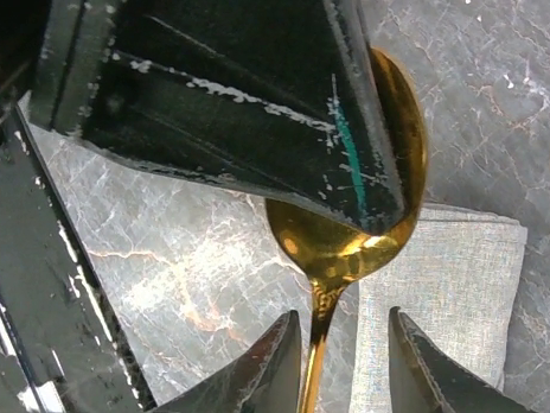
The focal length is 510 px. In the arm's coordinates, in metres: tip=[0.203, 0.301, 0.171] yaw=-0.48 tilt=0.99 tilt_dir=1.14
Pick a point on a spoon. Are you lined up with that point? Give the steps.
Spoon: at (336, 252)
Where the gripper would land if it went straight down: (366, 320)
Offset right in the image ≈ -0.001 m
Offset up in the image ≈ 0.020 m
Image right, in the arm's axes = (cos(yaw), sin(yaw)) = (cos(-0.48), sin(-0.48)) = (0.887, -0.462)
Image up, in the arm's axes = (-sin(yaw), cos(yaw)) = (0.462, 0.887)
Move = offset right × image right + offset up × image up = -0.001 × (0.887, -0.462) + 0.020 × (0.462, 0.887) = (0.008, 0.018) m
Target = tip + move = (0.203, 0.301) + (0.008, 0.018) = (0.211, 0.319) m
Distance to move = √(0.008² + 0.018²) = 0.01970 m
Lined up (within 0.02 m)? 0.01970 < 0.02, so yes
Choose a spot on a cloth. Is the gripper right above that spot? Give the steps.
Cloth: at (451, 278)
Where the gripper would land if it went straight down: (366, 320)
Offset right in the image ≈ 0.048 m
Offset up in the image ≈ 0.023 m
Image right, in the arm's axes = (cos(yaw), sin(yaw)) = (cos(-0.48), sin(-0.48)) = (0.887, -0.462)
Image up, in the arm's axes = (-sin(yaw), cos(yaw)) = (0.462, 0.887)
Move = offset right × image right + offset up × image up = 0.048 × (0.887, -0.462) + 0.023 × (0.462, 0.887) = (0.053, -0.002) m
Target = tip + move = (0.203, 0.301) + (0.053, -0.002) = (0.256, 0.299) m
Distance to move = √(0.053² + (-0.002)²) = 0.053 m
Lined up (within 0.02 m)? 0.053 ≥ 0.02, so no
